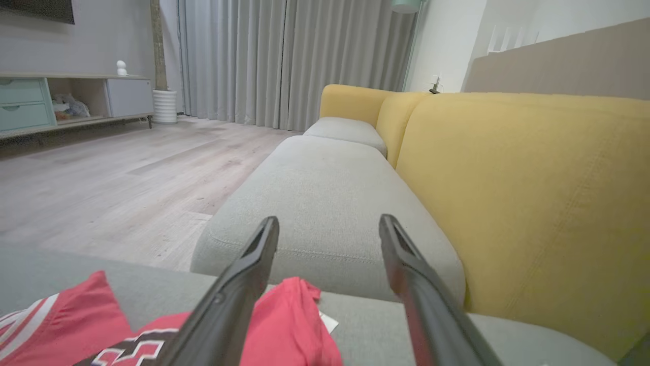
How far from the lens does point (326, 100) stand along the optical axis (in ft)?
8.670

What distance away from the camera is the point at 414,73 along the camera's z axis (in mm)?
2708

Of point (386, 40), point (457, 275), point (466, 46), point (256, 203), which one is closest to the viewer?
point (457, 275)

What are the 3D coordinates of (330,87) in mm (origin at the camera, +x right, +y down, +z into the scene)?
(53, -1213, 2622)

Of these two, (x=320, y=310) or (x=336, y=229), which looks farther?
(x=336, y=229)

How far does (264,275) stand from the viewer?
9.0 centimetres

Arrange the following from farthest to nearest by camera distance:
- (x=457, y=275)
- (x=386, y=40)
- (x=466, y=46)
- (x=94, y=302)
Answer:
1. (x=386, y=40)
2. (x=466, y=46)
3. (x=457, y=275)
4. (x=94, y=302)

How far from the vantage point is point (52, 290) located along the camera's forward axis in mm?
266

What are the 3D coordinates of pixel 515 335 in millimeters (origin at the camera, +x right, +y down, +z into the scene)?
(256, 178, 326)

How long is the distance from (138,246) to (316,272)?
81.4 centimetres

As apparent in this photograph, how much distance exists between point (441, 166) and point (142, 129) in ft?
9.366

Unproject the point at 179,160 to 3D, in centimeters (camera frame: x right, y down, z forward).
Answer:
(-105.9, -30.4, 179.5)

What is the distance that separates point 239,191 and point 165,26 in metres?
3.591

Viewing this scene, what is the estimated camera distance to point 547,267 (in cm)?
39.0

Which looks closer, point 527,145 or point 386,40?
point 527,145

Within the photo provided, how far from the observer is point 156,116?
277.8 cm

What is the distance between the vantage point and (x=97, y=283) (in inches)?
9.85

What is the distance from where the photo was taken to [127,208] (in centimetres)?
113.2

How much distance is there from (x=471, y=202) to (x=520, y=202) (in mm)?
150

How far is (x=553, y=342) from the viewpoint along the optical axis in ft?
1.058

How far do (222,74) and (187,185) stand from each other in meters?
2.557

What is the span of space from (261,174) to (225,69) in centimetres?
326.7

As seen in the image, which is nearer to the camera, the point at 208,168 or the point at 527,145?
the point at 527,145
